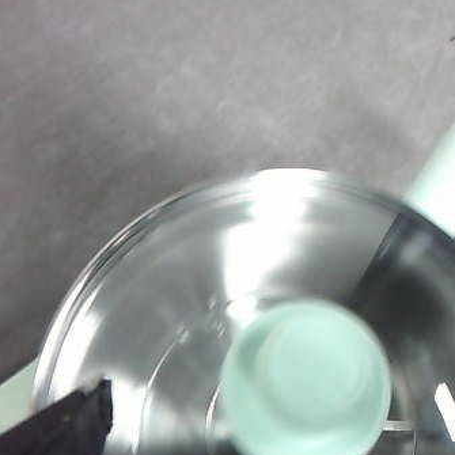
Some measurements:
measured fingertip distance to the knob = 34 mm.
